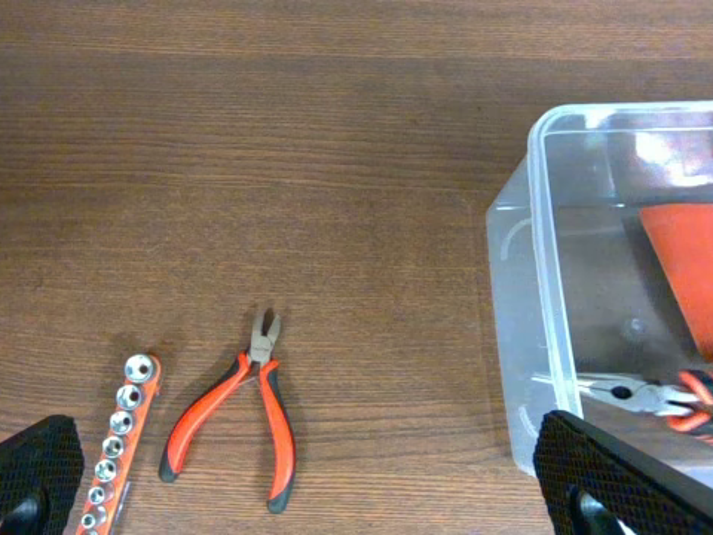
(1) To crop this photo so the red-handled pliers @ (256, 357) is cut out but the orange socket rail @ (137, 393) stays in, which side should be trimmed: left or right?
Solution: right
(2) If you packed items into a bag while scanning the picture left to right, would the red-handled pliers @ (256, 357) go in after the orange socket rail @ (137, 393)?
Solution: yes
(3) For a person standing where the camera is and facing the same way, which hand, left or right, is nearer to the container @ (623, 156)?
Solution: right
